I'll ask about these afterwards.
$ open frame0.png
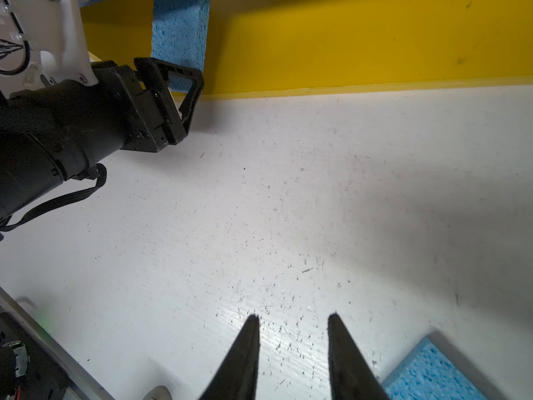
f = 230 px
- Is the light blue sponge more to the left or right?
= left
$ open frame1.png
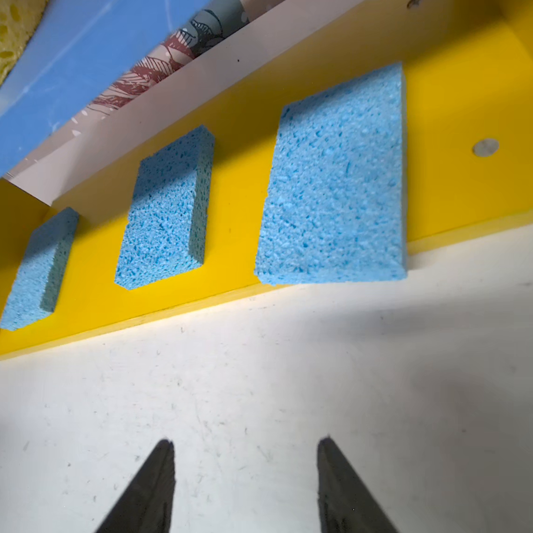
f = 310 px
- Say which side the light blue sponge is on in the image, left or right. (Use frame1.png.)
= left
